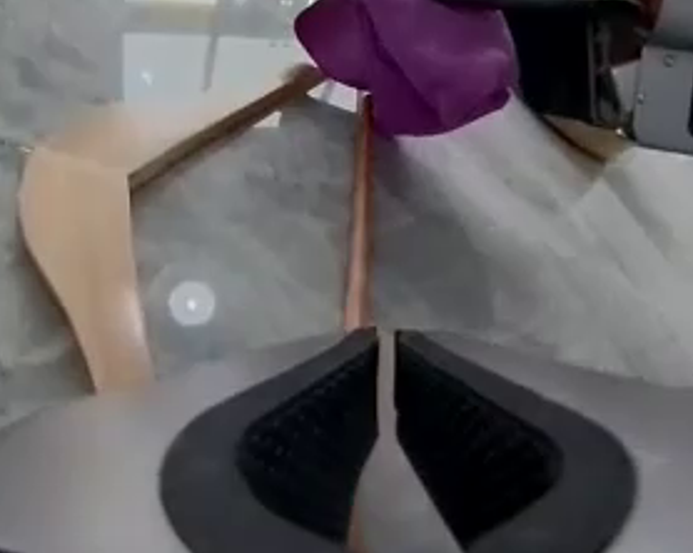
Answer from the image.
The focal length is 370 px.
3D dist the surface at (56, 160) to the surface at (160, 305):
0.081 m
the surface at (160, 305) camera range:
0.147 m
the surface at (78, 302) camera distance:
0.128 m
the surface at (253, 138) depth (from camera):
0.198 m
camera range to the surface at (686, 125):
0.130 m
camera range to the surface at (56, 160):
0.142 m
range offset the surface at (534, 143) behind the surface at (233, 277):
0.155 m
